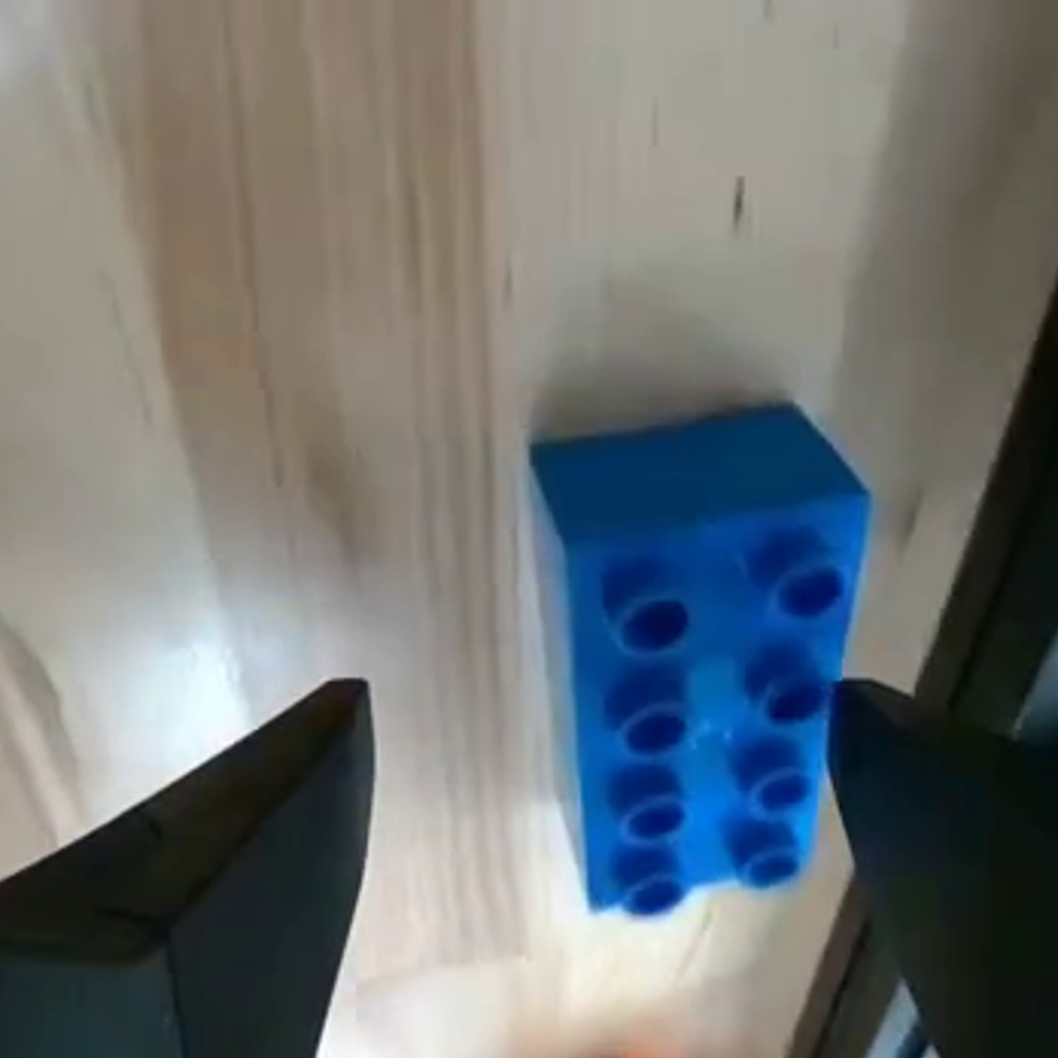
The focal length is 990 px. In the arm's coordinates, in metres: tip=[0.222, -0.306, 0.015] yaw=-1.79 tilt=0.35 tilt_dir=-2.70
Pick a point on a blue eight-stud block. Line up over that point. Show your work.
Blue eight-stud block: pixel (700, 652)
Where the gripper would land: (617, 716)
Offset right in the picture: about 0.008 m
Offset up in the picture: about 0.008 m
Picture right, in the arm's axes = (cos(yaw), sin(yaw)) = (cos(-1.79), sin(-1.79)) = (-0.217, -0.976)
Picture up, in the arm's axes = (-sin(yaw), cos(yaw)) = (0.976, -0.217)
Move = offset right * picture right + offset up * picture up = 0.008 * (-0.217, -0.976) + 0.008 * (0.976, -0.217) = (0.006, -0.010) m
Target = tip + move = (0.222, -0.306) + (0.006, -0.010) = (0.228, -0.316) m
Length of the move = sqrt(0.006^2 + (-0.010)^2) = 0.012 m
Lined up already (within 0.02 m)? 0.012 < 0.02, so yes
